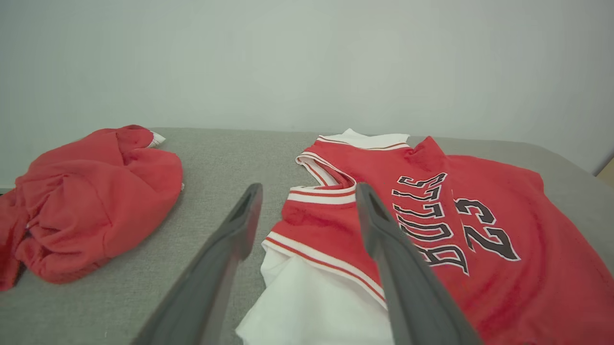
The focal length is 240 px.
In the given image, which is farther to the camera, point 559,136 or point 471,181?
point 559,136

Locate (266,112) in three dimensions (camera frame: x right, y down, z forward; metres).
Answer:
(-0.097, -0.137, 0.597)

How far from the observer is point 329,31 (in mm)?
508

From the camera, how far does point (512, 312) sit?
0.659 ft

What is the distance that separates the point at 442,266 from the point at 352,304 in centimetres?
10.2

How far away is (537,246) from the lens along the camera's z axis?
263 mm

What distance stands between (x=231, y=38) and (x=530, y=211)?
59.6 cm

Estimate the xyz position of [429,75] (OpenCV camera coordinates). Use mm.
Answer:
(321, -235, 597)

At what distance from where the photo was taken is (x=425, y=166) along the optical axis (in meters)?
0.352

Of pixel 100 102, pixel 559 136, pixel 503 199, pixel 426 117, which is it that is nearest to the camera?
pixel 503 199

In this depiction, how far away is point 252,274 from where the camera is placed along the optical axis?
0.203 m

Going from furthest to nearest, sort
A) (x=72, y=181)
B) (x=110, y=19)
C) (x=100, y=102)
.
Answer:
(x=100, y=102) → (x=110, y=19) → (x=72, y=181)

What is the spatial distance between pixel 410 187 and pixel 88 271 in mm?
350

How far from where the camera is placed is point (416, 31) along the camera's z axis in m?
0.532

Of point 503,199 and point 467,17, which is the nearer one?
point 503,199

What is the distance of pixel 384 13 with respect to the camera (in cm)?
50.2

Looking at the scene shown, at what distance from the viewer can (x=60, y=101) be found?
20.04 inches

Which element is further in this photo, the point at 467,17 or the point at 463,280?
the point at 467,17

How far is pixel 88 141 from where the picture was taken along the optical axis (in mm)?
280

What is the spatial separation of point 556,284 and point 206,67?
25.80 inches

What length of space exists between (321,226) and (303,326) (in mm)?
86

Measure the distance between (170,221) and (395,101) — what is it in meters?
0.592

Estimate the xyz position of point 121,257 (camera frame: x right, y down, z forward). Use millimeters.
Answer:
(-161, 80, 202)
